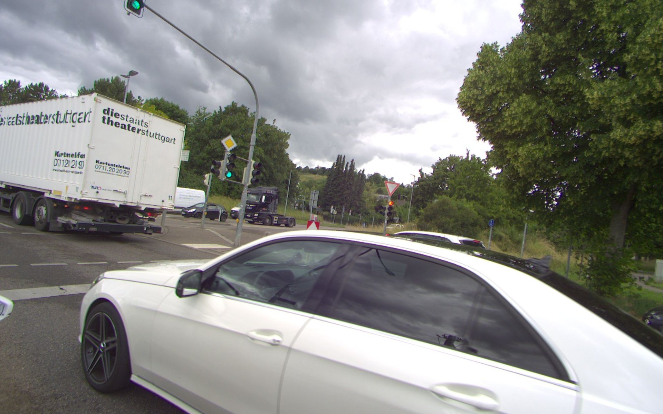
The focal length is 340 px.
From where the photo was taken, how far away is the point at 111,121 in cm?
849

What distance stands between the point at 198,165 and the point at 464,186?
41397 mm

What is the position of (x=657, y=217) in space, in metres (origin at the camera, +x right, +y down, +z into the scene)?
(9.68, 0.05, 10.17)

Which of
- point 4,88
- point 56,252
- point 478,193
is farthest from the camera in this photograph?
point 4,88

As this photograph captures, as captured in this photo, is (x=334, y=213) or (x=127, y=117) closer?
(x=127, y=117)

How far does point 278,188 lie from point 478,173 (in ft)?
125

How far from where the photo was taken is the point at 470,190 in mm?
33034

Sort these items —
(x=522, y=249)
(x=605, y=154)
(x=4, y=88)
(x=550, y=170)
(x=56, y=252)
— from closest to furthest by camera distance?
(x=56, y=252) → (x=605, y=154) → (x=550, y=170) → (x=522, y=249) → (x=4, y=88)

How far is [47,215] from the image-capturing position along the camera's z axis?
9430 mm

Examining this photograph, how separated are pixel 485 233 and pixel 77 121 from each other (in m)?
28.5

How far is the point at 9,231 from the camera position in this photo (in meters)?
9.11

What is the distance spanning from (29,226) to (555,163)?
15575 millimetres

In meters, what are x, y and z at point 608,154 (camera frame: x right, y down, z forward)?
(6.61, -1.43, 8.17)

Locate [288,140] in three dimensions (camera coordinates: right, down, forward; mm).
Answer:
(-8211, -13472, 62583)

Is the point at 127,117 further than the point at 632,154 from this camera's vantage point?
Yes

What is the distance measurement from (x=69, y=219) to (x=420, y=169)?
40409 mm

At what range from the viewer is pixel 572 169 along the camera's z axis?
9518mm

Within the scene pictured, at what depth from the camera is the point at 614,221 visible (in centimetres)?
1037

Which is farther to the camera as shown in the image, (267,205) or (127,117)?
(267,205)

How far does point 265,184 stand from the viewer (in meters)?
61.3

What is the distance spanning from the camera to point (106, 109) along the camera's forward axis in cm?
839

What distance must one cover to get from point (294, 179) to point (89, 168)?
63141 millimetres

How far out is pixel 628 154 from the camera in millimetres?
7423
